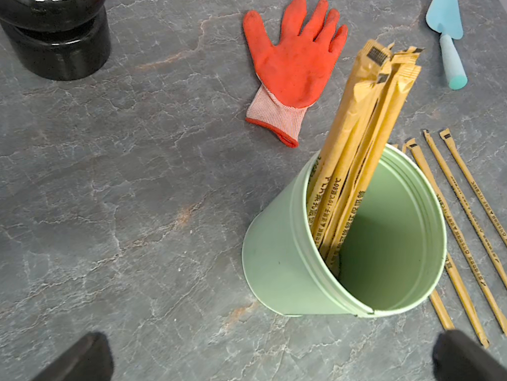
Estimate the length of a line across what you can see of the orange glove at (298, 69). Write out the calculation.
Actual span ≈ 11.1 cm
Edges: (247, 45), (327, 82)
Apparent span = √((327 − 247)² + (82 − 45)²) = 88 px
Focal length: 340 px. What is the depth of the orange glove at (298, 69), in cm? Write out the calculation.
Distance from the camera = focal length × actual span / apparent span = 340 × 11.1 / 88 = 42.9 cm
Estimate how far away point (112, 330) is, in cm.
28.0
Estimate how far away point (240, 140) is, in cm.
38.2
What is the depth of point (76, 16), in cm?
28.5
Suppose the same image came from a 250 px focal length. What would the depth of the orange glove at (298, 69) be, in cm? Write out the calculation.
Distance from the camera = focal length × actual span / apparent span = 250 × 11.1 / 88 = 31.5 cm
